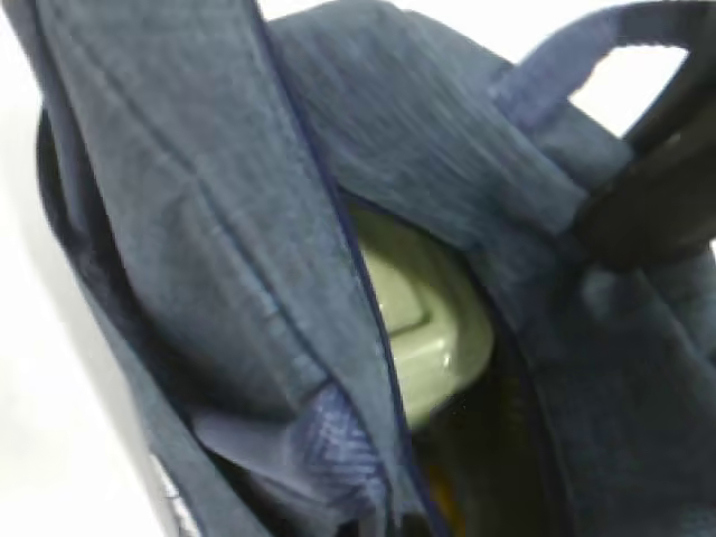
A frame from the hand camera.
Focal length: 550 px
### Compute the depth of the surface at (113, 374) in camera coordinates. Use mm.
Around 283 millimetres.

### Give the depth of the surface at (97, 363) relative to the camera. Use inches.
11.1 inches or so.

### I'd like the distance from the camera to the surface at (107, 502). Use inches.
Close to 10.5 inches.

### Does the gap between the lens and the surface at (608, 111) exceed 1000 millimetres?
no

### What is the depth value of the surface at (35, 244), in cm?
I'd estimate 29.3 centimetres.

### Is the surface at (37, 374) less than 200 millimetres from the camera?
no

